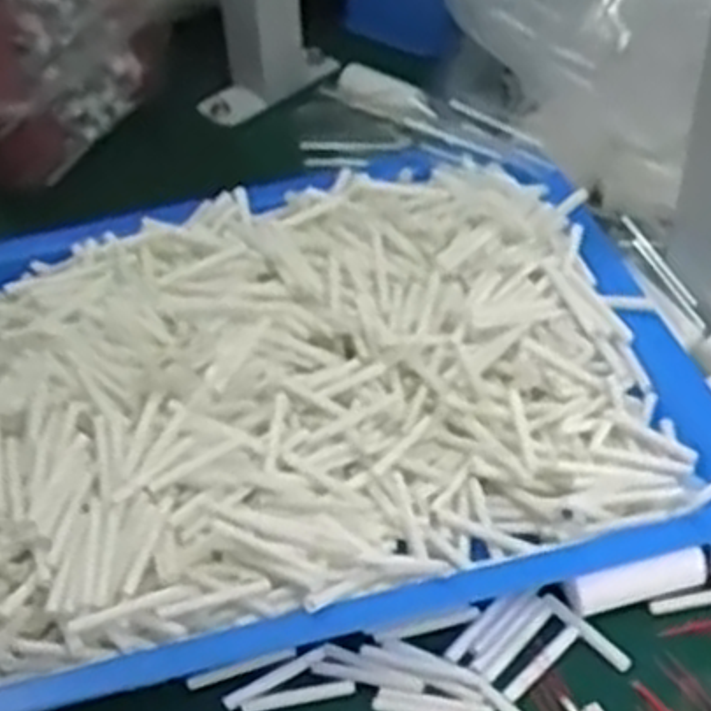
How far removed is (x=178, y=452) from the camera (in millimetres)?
434

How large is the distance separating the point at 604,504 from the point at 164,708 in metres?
0.177

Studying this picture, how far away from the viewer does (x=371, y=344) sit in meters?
0.499

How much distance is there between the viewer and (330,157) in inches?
24.51

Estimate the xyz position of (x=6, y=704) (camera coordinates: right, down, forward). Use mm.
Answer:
(-113, 113, 381)

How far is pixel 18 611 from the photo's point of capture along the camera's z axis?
40.5cm

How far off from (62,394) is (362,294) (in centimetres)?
13.7

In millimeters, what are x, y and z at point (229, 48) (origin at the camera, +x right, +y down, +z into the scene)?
(-68, -162, 680)

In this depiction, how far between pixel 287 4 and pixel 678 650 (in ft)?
1.337

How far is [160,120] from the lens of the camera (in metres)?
0.663

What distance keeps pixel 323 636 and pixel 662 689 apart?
0.398 ft

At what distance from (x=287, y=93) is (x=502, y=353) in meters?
0.274

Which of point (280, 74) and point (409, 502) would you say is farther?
point (280, 74)

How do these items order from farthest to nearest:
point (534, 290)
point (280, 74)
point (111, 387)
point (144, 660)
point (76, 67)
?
point (280, 74)
point (76, 67)
point (534, 290)
point (111, 387)
point (144, 660)

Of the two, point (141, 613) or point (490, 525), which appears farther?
point (490, 525)

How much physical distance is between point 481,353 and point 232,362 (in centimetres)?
10.2

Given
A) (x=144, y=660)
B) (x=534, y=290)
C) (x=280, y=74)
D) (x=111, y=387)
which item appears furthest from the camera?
(x=280, y=74)

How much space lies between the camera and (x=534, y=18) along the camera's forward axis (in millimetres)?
581

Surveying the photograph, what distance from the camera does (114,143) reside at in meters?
0.651

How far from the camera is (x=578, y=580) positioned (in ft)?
1.385

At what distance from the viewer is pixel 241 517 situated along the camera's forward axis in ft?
1.410

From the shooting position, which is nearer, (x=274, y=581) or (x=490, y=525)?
(x=274, y=581)

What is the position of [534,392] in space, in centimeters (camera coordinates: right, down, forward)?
(7.1, 1.5, 48.7)
